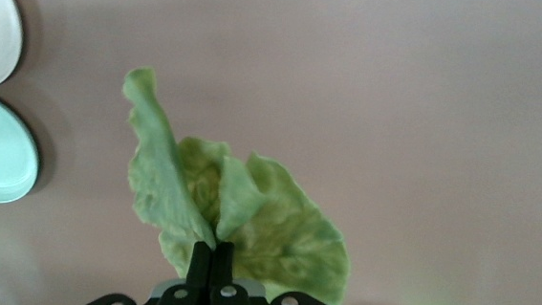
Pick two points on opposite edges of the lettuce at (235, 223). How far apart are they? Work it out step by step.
Actual span ~ 10.6 cm
Opposite edges: (136, 150), (340, 300)
Apparent span = sqrt((340 - 136)**2 + (300 - 150)**2) = 253 px
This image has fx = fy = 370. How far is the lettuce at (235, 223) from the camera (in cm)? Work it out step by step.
Distance from the camera = focal length * actual span / apparent span = 370 * 10.6 / 253 = 15.5 cm
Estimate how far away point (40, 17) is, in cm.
47.6
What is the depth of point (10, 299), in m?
0.75
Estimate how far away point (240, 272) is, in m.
0.15
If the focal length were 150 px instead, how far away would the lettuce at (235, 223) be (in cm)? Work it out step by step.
Distance from the camera = focal length * actual span / apparent span = 150 * 10.6 / 253 = 6.3 cm
